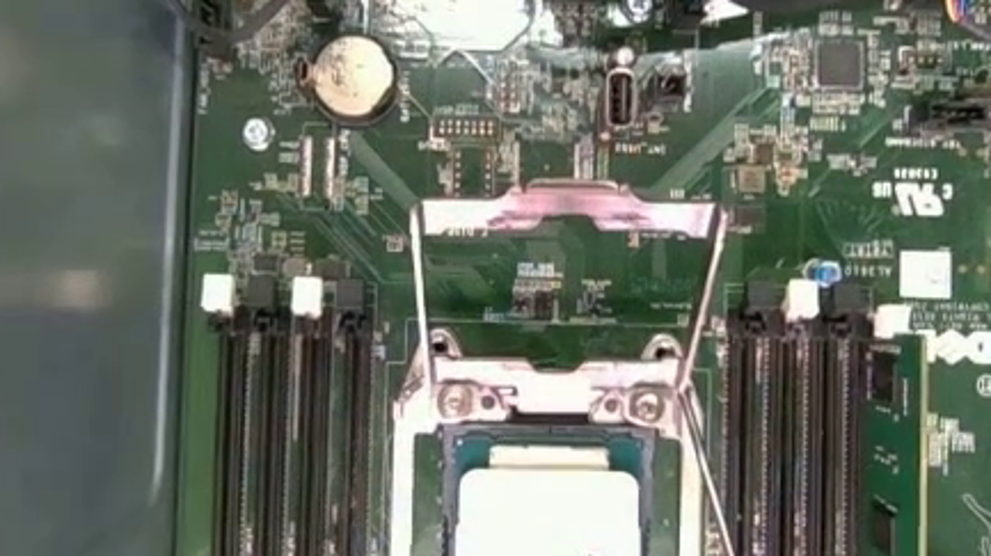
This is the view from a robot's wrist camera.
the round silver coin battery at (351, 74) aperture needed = 0.9 inches
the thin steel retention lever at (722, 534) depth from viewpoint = 8.7 inches
